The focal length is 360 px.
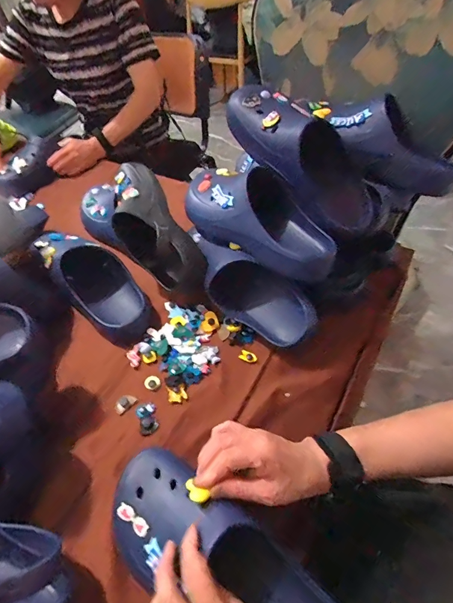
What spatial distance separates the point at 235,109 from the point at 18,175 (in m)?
0.642

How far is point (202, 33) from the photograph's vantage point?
2.084 m

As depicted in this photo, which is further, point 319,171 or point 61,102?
point 61,102

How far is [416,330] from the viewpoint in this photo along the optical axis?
1.303 m

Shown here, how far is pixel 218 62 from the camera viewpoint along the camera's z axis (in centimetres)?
217.5

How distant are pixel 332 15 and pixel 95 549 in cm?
83.6

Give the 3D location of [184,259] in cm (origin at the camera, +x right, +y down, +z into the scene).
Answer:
(-6.8, -6.8, 55.8)

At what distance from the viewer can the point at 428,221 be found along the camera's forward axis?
63.60 inches

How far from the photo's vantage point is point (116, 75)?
3.086ft

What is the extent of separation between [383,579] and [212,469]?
178 mm

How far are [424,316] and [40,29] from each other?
1502 mm

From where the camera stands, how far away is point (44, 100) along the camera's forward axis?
1.650m

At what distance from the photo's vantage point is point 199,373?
0.537m

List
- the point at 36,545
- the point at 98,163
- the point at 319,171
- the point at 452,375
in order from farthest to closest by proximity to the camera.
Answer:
the point at 452,375 > the point at 98,163 > the point at 319,171 > the point at 36,545

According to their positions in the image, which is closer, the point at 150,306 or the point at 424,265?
the point at 150,306

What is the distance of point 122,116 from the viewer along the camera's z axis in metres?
0.963

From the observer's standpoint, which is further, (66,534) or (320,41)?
(320,41)

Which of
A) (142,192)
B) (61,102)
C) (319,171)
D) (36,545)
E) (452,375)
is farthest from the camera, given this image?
(61,102)

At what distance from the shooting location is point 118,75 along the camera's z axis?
3.083 feet

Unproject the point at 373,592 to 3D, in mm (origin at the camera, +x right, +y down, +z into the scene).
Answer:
(130, 258, 350)

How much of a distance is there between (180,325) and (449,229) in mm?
1518

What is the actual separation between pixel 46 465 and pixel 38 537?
74 millimetres

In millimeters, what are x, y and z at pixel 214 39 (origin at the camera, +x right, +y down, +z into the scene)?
(-78, -1629, 2098)
